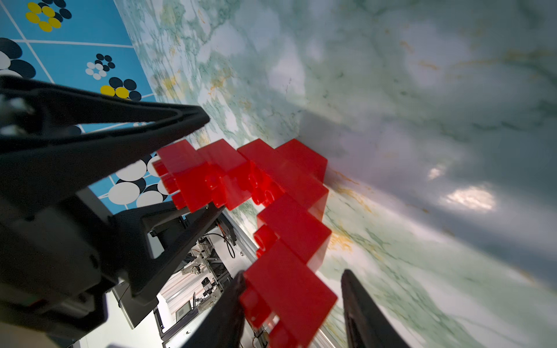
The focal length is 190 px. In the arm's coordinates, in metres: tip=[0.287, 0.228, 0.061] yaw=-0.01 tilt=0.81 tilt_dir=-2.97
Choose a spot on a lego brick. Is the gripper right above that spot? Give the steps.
Lego brick: at (300, 231)
Spot straight below the gripper: (352, 218)
Error right in the image ≈ -0.001 m
Error up in the image ≈ 0.027 m (measured parallel to the ground, though from here the point appears below the landing spot)
Image right, in the arm's axes = (cos(yaw), sin(yaw)) = (cos(-0.01), sin(-0.01)) = (1.000, -0.010)
Image up, in the arm's axes = (-sin(yaw), cos(yaw)) = (0.010, 1.000)
Move = error right · image right + error up · image up = -0.001 · (1.000, -0.010) + 0.027 · (0.010, 1.000) = (-0.001, 0.027) m
New position = tip + move = (0.287, 0.228) + (-0.001, 0.027) = (0.286, 0.255) m
Length of the move = √((-0.001)² + 0.027²) = 0.027 m
Lined up (within 0.02 m)? 0.027 ≥ 0.02, so no
